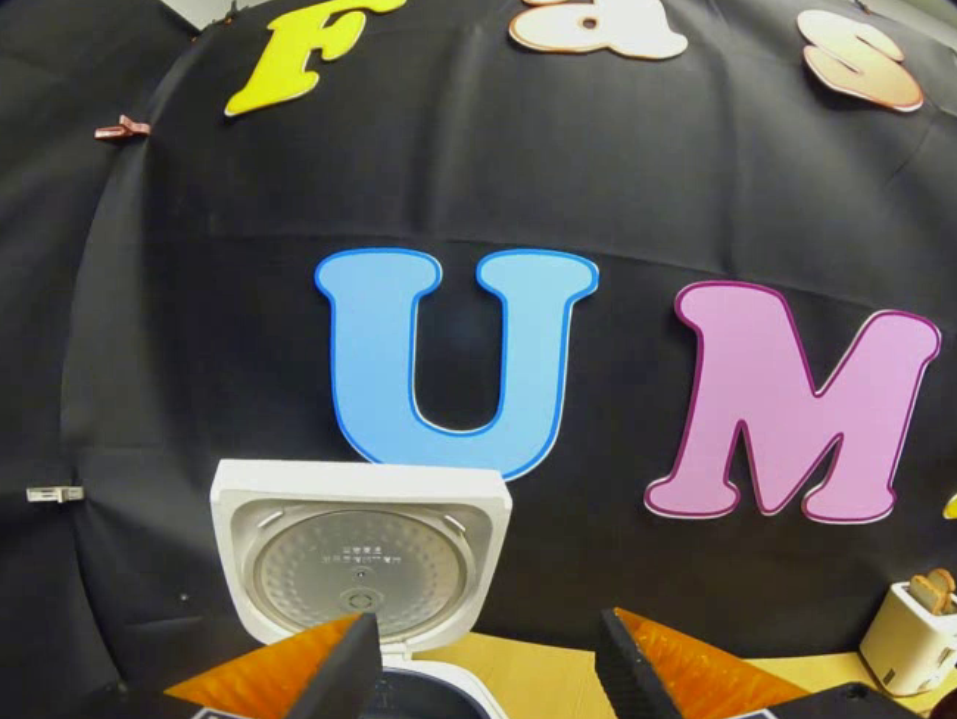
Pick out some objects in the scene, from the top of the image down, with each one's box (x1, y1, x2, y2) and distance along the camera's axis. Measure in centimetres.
- blue letter U: [315, 248, 598, 480], 53.7 cm
- pink letter M: [645, 281, 941, 523], 46.3 cm

